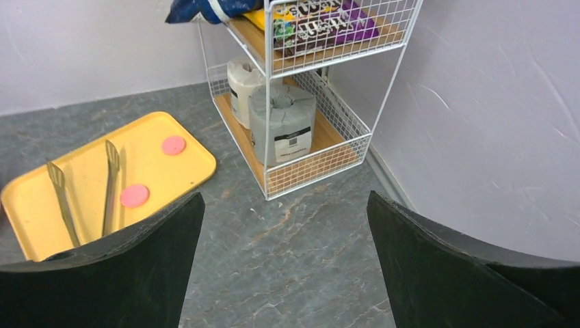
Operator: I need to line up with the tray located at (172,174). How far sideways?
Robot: left: 20.6 cm
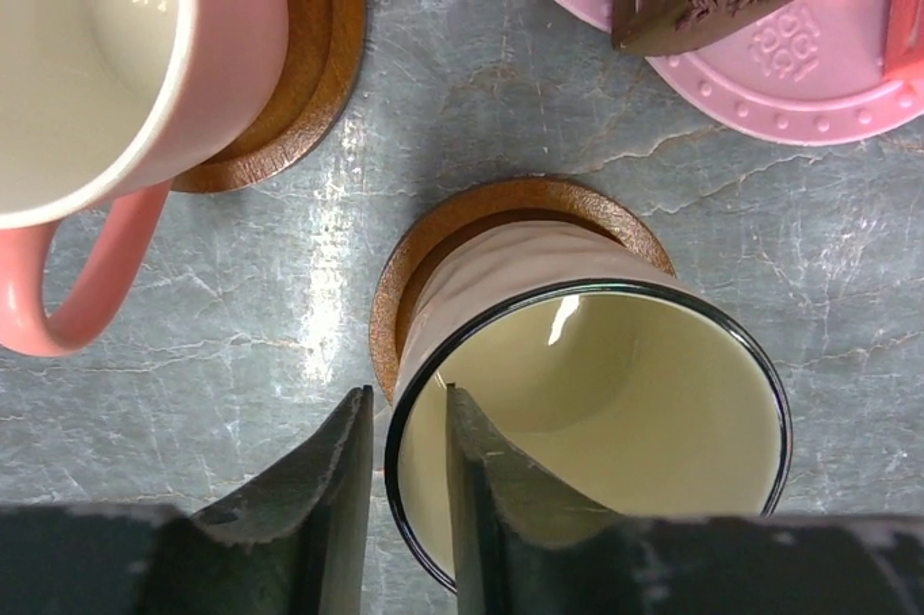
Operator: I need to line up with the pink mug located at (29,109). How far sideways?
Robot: left: 8.7 cm
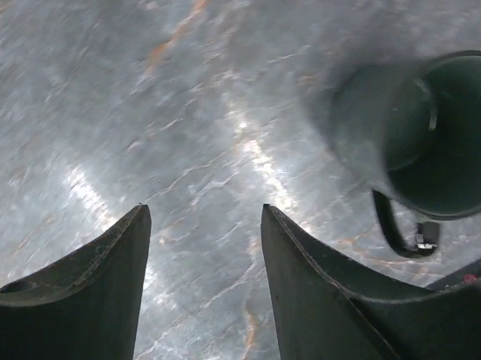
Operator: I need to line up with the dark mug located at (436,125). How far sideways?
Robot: right: 16.7 cm
